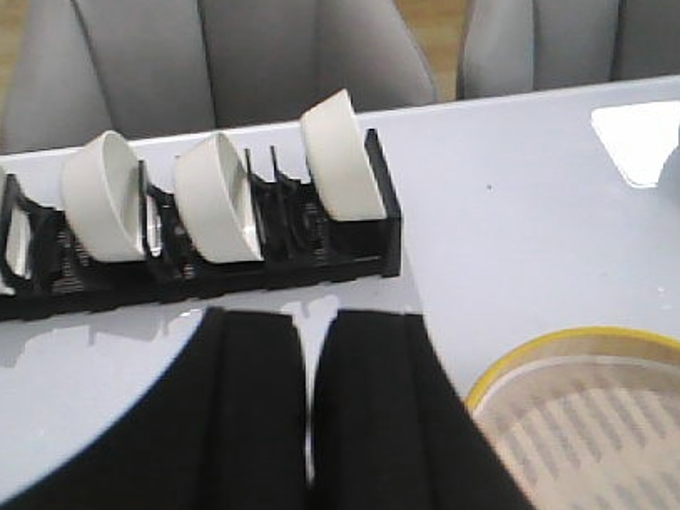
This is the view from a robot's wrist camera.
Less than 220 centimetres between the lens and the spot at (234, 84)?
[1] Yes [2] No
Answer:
1
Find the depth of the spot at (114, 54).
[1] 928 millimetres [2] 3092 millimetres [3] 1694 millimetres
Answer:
1
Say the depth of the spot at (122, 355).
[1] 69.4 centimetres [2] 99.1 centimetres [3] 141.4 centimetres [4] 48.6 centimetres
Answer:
1
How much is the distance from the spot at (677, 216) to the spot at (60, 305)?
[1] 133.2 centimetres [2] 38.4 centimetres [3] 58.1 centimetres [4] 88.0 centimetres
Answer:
3
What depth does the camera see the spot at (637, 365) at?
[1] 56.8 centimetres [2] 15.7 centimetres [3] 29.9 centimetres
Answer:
1
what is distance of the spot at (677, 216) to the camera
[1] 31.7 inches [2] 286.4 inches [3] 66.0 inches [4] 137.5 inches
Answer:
1
